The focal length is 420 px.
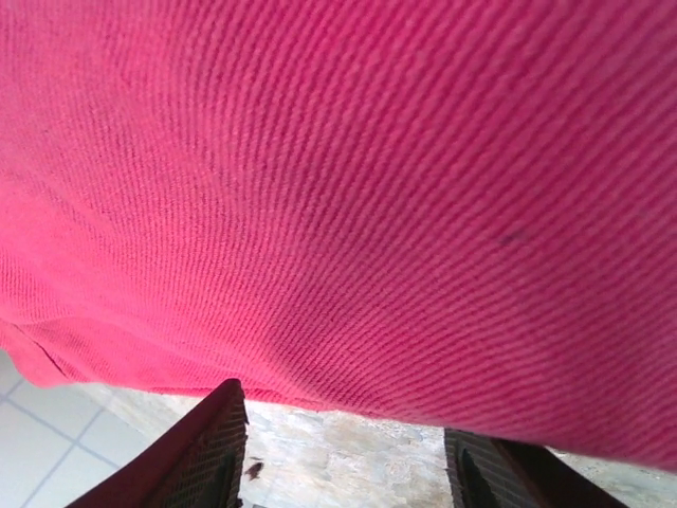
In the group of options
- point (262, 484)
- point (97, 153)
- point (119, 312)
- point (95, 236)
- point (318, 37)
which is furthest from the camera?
point (262, 484)

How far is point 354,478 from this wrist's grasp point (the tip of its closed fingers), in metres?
0.12

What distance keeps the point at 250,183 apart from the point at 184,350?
0.260 ft

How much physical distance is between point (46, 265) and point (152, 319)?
1.74 inches

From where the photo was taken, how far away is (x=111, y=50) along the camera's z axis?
0.203ft

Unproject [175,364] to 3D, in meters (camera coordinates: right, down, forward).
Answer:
(-0.058, 0.038, 0.147)

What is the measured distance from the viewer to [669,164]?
44 millimetres

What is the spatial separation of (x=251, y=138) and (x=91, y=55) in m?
0.03

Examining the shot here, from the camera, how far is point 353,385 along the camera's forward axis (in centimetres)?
8.8

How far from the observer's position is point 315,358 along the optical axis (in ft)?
0.29

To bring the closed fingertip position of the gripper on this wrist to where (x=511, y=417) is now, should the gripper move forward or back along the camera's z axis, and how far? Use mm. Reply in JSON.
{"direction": "back", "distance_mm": 28}

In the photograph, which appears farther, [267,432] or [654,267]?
[267,432]

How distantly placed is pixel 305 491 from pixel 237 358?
0.19 m

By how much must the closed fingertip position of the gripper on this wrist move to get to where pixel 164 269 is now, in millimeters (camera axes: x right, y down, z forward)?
(-43, -30, 4)

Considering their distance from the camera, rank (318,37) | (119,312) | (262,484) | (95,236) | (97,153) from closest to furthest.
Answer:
1. (318,37)
2. (97,153)
3. (95,236)
4. (119,312)
5. (262,484)

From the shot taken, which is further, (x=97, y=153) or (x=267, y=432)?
(x=267, y=432)

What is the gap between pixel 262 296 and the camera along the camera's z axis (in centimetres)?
8.8

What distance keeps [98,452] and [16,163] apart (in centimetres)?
38.4

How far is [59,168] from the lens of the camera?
0.09 meters

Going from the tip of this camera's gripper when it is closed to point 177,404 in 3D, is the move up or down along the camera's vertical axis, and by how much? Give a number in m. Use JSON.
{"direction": "down", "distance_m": 0.047}

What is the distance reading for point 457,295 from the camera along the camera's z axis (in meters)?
0.06

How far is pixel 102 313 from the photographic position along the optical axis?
0.463 feet

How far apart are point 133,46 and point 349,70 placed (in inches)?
1.30

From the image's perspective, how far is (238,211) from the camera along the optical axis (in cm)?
7.6

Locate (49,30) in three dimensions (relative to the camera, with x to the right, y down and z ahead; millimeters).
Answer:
(-46, -37, 66)

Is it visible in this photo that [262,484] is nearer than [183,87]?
No

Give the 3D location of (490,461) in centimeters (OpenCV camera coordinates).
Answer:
(2.5, 3.3, 6.7)
